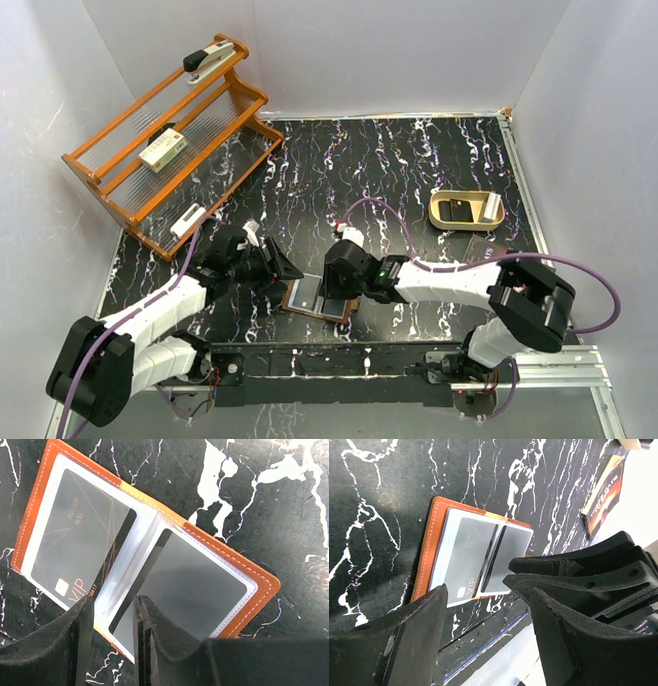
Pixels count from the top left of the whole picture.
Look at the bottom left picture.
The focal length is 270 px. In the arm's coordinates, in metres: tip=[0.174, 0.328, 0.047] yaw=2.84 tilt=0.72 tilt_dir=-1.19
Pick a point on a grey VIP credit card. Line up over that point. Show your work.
Grey VIP credit card: pixel (78, 539)
Spot straight below the gripper: (130, 586)
Gap right in the image: about -0.035 m
Gap up in the image: about 0.026 m
Image right, in the arm's axes = (cos(yaw), sin(yaw)) = (cos(2.84), sin(2.84)) = (-0.955, 0.297)
Image up, in the arm's axes = (-sin(yaw), cos(yaw)) = (-0.297, -0.955)
Move = gap right * image right + gap up * image up = -0.035 * (-0.955, 0.297) + 0.026 * (-0.297, -0.955) = (0.026, -0.035) m
Target = tip + move = (0.174, 0.328) + (0.026, -0.035) = (0.200, 0.293) m
Length of the move = sqrt(0.026^2 + (-0.035)^2) = 0.044 m
Lined up before the move (within 0.02 m)? 0.044 >= 0.02, so no
